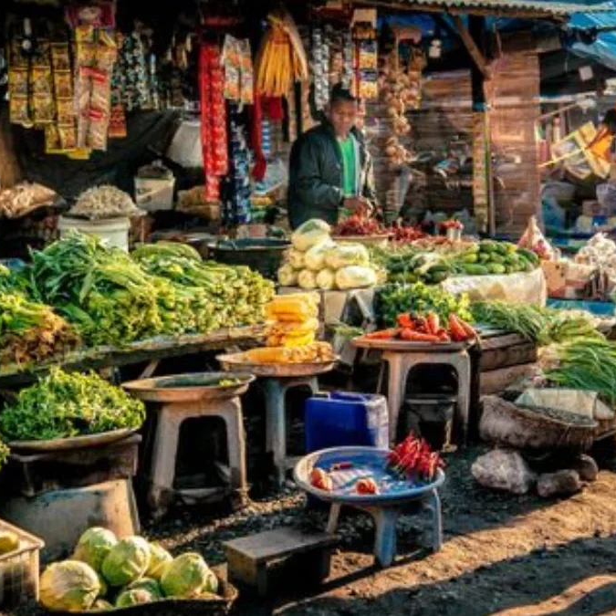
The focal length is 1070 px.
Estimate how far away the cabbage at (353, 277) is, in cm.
742.2
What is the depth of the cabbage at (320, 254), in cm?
738.3
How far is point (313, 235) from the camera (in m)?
7.488
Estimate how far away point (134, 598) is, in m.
4.176
